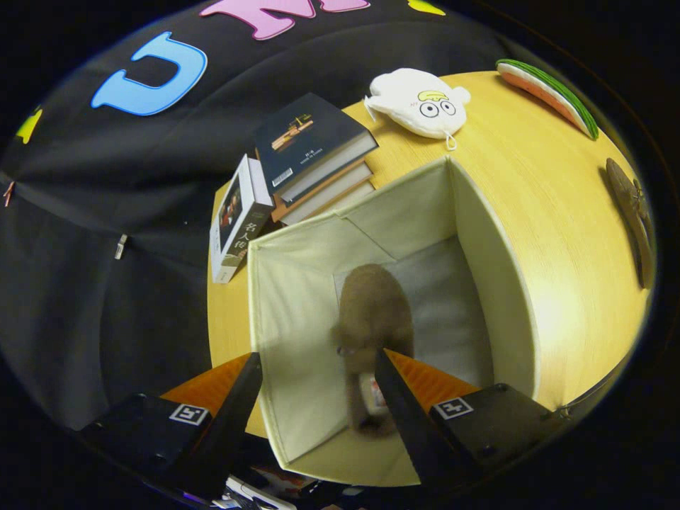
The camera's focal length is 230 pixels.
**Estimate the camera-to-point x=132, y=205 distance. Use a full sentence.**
In this image, the depth of point x=132, y=205 is roughly 57.1 centimeters.

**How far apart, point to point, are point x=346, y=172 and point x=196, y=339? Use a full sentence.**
The distance of point x=346, y=172 from point x=196, y=339 is about 82.9 centimeters.

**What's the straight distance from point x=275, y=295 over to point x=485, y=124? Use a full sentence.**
A straight line from point x=275, y=295 to point x=485, y=124 would be 47.2 centimeters long.

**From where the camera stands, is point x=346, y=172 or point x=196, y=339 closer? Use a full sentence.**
Measured from the camera, the closer of point x=346, y=172 and point x=196, y=339 is point x=346, y=172.

